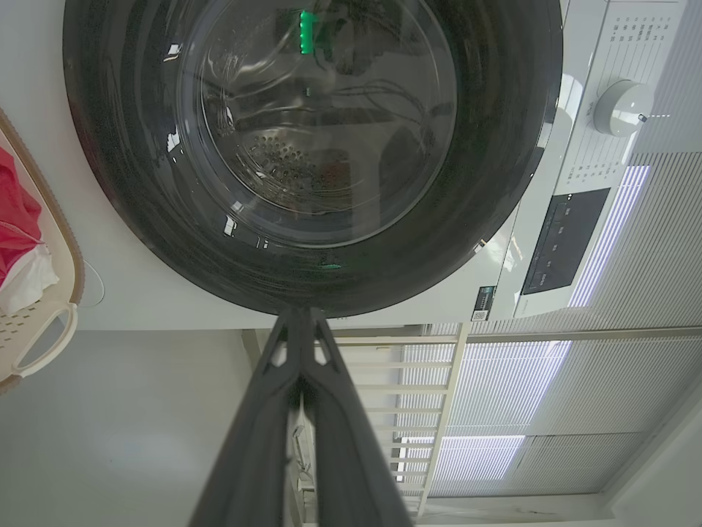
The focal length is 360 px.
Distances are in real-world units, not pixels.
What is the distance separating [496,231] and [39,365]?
0.582m

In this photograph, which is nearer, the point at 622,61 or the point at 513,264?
the point at 622,61

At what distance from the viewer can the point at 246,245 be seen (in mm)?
474

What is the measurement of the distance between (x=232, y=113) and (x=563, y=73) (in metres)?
0.345

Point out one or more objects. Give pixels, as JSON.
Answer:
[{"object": "door", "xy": [311, 147]}]

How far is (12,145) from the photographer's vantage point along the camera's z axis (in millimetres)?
329

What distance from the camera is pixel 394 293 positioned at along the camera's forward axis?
48.7 centimetres

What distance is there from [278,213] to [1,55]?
0.356 m

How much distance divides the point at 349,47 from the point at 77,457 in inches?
32.00

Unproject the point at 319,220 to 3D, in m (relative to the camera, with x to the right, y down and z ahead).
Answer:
(-0.043, -0.057, 0.483)

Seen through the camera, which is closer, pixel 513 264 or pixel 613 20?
pixel 613 20

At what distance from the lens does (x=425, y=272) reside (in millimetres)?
473

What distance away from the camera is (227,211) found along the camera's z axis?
45.3 cm

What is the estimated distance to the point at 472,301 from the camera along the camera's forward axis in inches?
21.62

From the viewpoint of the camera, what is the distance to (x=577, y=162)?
1.387 ft

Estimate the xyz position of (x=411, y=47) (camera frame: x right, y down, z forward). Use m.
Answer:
(0.061, -0.219, 0.373)

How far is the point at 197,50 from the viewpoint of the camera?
0.360 m
